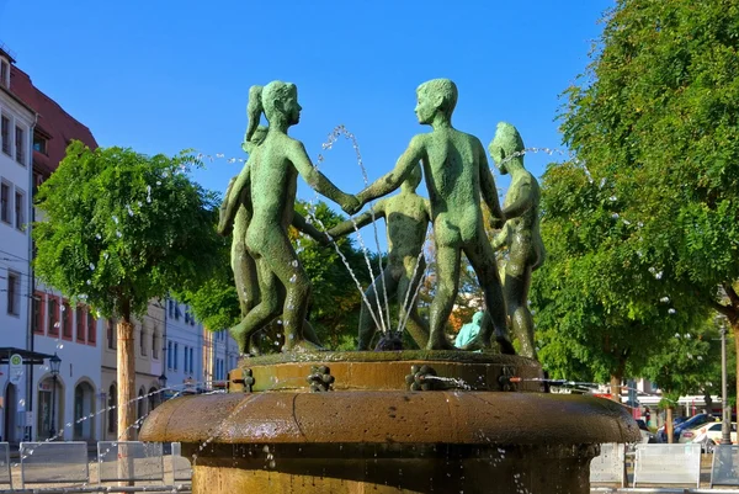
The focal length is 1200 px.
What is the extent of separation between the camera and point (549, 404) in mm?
7070

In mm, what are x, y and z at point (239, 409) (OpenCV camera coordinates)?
(-760, 951, 7047)

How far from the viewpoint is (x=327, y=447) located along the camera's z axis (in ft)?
22.5

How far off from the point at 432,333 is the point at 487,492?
1588 millimetres

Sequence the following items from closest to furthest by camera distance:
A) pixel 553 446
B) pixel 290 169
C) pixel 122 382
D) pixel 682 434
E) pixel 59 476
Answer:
pixel 553 446 < pixel 290 169 < pixel 59 476 < pixel 122 382 < pixel 682 434

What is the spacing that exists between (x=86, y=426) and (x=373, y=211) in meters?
43.2

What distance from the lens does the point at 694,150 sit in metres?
19.6

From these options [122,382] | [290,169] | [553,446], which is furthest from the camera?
[122,382]

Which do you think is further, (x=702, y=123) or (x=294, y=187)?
(x=702, y=123)

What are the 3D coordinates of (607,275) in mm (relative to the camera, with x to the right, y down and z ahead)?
(4242, 504, 21438)

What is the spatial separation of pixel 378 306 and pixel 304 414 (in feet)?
11.8

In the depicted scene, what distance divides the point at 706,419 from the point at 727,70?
131ft

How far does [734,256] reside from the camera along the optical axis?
19.4 metres

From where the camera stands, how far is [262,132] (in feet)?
34.3

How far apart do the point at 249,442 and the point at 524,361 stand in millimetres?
2235

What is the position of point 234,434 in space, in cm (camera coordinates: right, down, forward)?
(-78, 108, 696)

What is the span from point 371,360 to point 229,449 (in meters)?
1.03

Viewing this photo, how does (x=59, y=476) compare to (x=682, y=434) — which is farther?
(x=682, y=434)

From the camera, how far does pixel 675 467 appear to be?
690 inches

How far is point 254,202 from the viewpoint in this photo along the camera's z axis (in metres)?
8.77

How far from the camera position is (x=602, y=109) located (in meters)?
23.5

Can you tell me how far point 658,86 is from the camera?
848 inches
